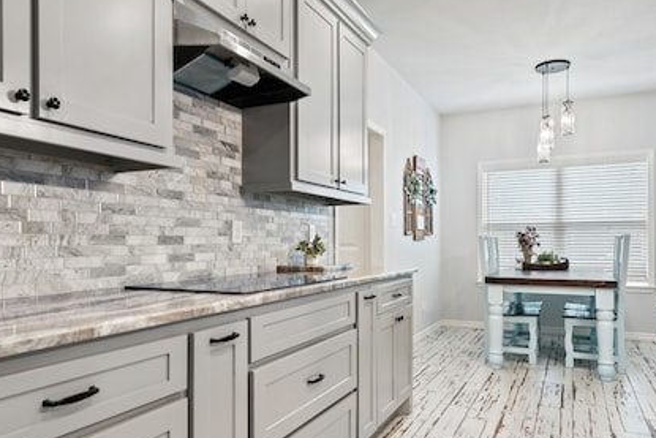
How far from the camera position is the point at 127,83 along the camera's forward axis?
5.27 ft

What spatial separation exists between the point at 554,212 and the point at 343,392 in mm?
4522

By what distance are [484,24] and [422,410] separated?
2.79m

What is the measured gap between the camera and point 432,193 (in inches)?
231

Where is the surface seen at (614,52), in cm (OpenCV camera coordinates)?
(243, -140, 434)

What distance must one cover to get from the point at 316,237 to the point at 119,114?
1.57 metres

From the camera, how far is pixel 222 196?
2.48 m

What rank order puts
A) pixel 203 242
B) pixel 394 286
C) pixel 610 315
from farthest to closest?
pixel 610 315, pixel 394 286, pixel 203 242

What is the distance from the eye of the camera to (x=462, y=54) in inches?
174

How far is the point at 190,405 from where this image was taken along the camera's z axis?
135 centimetres

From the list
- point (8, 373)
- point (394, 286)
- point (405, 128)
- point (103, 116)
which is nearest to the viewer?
point (8, 373)

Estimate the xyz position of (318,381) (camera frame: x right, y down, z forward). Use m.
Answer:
(-0.04, 0.65, 1.98)

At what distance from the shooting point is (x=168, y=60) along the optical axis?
176 cm

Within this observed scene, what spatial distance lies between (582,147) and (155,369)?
5.66 meters

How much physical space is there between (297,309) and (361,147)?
5.39 ft

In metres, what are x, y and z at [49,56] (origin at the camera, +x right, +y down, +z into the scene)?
(-0.73, -0.43, 1.37)

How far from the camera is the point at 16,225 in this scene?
157 cm

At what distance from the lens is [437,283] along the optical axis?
6059mm

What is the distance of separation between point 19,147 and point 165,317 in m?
0.76

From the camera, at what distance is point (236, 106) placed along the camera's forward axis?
102 inches

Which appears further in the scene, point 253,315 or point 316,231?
point 316,231

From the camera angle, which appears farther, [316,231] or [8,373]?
[316,231]

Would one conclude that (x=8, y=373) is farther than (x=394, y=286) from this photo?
No
